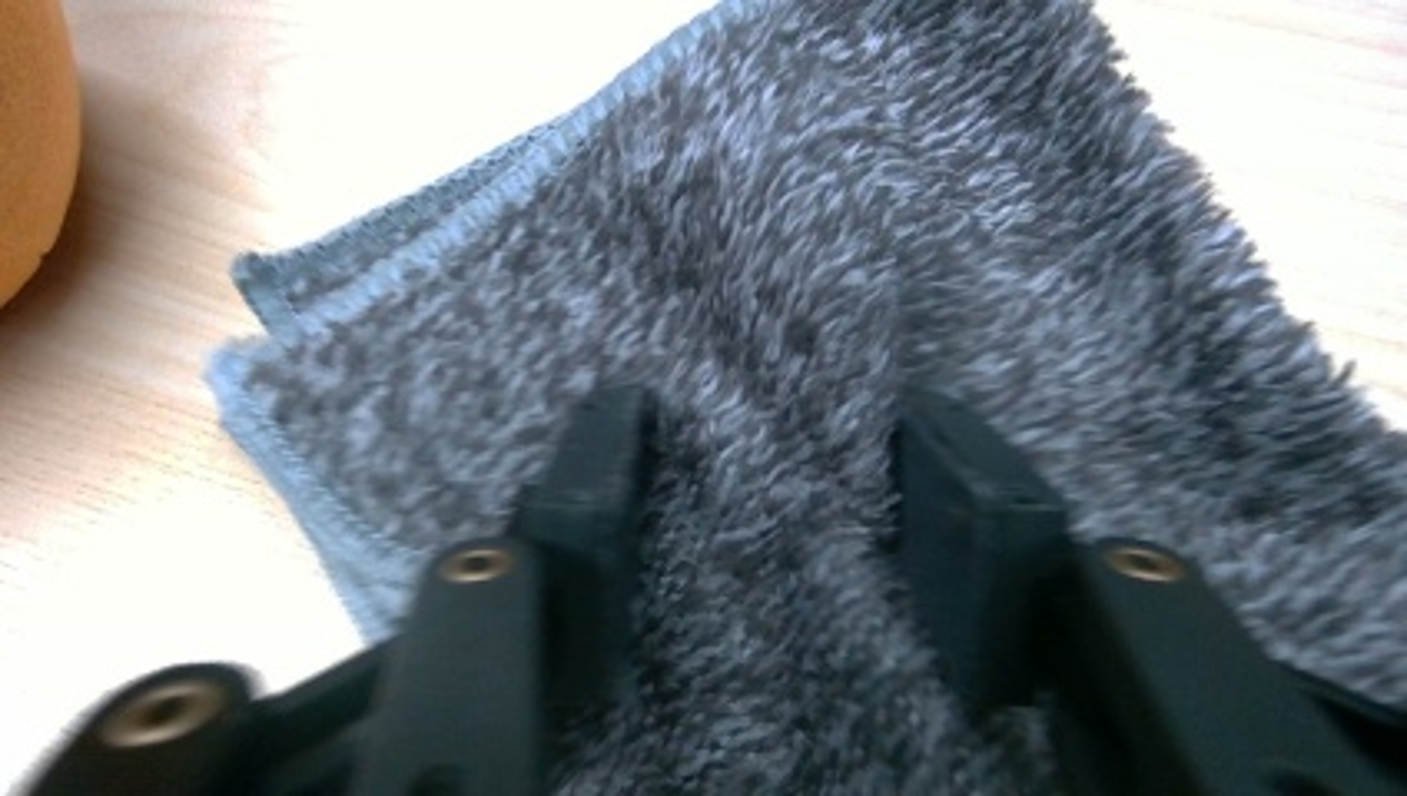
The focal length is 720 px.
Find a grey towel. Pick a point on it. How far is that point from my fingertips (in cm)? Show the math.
Where the fingertips would meet: pixel (759, 439), depth ≈ 11.2 cm
Grey towel: pixel (798, 250), depth ≈ 9.3 cm
Ahead = object depth - fingertip depth = 9.3 - 11.2 = -1.9 cm
Right of the fingertips ≈ 0.4 cm
Down from the fingertips ≈ -2.6 cm
Distance = √(ahead² + right² + down²) = √((-1.9)² + 0.4² + (-2.6)²) = 3.2 cm
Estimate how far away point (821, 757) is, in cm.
7.9
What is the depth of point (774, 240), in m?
0.094
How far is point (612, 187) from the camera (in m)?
0.100
